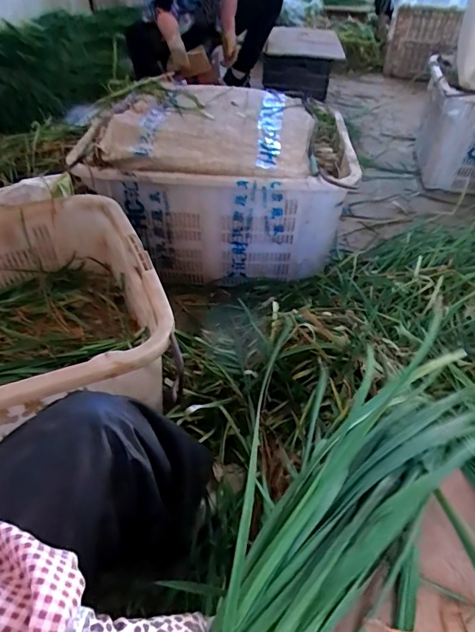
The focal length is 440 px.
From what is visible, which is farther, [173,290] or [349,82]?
[349,82]

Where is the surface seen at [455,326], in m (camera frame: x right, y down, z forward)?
(0.422, 0.019, 0.842)

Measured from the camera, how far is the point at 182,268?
116.7cm

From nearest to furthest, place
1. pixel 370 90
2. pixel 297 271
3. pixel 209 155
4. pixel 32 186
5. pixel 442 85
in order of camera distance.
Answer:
pixel 32 186, pixel 209 155, pixel 297 271, pixel 442 85, pixel 370 90

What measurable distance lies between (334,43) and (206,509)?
2.091 metres

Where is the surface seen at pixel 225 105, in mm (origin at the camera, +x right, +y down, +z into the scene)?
(-31, -531, 1096)

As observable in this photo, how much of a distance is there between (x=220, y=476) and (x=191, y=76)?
5.432 ft

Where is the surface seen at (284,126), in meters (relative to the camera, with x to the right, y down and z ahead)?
(0.113, -0.457, 1.049)

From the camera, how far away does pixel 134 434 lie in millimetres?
404

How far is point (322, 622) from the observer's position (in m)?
0.316

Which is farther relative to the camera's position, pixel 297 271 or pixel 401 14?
pixel 401 14

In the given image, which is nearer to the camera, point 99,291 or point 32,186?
point 32,186

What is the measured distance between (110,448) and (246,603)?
166 millimetres

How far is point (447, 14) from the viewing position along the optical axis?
2220 mm

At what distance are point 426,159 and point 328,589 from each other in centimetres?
160.0

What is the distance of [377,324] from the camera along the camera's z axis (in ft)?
2.889

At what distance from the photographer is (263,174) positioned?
975 mm

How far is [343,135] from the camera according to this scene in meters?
1.095

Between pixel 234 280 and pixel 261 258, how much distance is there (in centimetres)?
10.7

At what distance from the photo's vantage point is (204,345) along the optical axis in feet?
2.909

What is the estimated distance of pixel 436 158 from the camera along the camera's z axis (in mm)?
1539

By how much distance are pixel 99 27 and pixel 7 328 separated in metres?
1.569

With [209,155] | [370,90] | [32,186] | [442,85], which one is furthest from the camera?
[370,90]
